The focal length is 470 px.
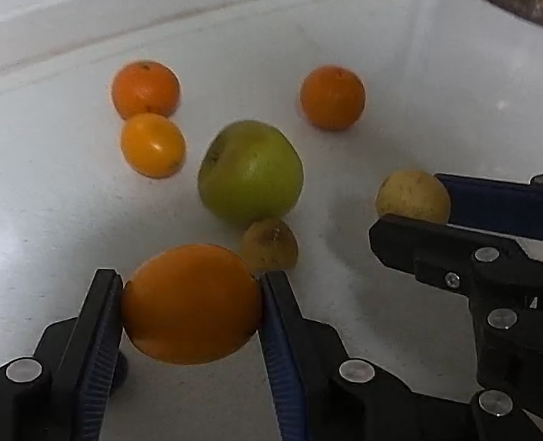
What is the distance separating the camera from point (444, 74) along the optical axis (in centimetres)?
35.6

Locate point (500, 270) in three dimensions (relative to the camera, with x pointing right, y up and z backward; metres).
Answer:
(0.060, -0.014, -0.114)

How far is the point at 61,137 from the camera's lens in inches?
10.31

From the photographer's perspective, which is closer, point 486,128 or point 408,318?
point 408,318

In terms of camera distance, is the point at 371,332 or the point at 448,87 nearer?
the point at 371,332

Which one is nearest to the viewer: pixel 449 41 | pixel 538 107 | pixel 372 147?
pixel 372 147

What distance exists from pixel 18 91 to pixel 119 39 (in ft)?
0.32

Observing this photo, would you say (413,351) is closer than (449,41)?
Yes

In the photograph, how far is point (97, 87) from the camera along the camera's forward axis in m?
0.30

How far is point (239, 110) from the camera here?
0.966 feet

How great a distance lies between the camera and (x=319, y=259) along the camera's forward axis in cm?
22.4

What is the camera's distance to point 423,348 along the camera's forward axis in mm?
196

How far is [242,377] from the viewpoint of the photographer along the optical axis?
18.1 cm

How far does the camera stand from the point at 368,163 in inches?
10.72

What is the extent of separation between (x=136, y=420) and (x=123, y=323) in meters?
0.07

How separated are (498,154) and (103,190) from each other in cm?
25.0

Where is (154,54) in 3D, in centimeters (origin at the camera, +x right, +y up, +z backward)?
(-8.6, 12.6, -33.3)

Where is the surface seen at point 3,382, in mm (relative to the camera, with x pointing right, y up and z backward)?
(-44, -30, -69)

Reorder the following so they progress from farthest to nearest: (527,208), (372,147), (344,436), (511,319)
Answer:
(372,147)
(527,208)
(511,319)
(344,436)

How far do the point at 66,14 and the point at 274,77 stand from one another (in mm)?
166

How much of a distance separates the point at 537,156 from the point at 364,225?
0.16 metres

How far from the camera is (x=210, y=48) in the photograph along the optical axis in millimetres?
345

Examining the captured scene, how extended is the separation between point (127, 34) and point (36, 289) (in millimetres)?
241
